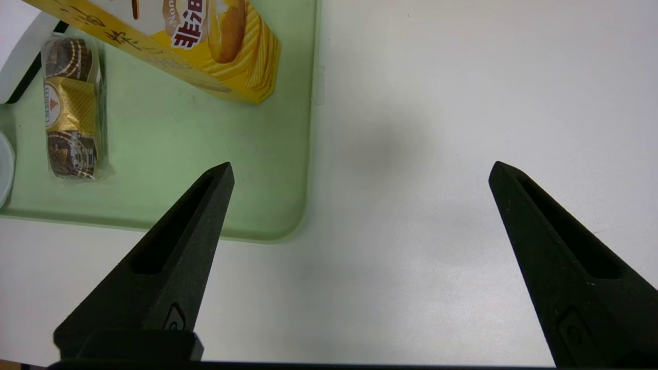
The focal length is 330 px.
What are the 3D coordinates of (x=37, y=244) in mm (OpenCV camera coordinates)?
(-282, 55, 316)

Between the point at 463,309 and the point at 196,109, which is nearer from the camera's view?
the point at 463,309

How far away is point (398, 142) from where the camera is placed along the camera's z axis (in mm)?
256

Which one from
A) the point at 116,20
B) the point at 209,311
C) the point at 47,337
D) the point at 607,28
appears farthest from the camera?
the point at 47,337

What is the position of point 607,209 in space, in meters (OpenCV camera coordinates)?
(0.193, 0.016, 0.231)

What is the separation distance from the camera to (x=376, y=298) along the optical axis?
0.259m

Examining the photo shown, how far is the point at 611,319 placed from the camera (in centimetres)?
6.2

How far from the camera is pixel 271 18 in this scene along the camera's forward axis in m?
0.271

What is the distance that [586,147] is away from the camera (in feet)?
0.765

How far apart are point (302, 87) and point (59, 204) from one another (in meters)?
0.254

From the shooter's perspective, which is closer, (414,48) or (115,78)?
(414,48)

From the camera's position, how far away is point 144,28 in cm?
13.8

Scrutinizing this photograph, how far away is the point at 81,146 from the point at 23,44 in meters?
0.106

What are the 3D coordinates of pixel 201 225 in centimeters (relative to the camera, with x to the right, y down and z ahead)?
(-3.5, 1.0, 9.0)

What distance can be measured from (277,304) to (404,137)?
0.554ft

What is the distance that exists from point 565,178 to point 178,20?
26.0cm

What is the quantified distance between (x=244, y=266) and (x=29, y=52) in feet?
0.877

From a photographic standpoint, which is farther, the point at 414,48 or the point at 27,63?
the point at 27,63

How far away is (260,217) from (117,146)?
0.149 meters

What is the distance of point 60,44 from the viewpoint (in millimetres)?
266

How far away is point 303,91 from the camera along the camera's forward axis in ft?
0.877

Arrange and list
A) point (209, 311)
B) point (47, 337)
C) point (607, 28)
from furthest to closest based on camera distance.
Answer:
point (47, 337) → point (209, 311) → point (607, 28)

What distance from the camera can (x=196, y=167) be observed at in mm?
284
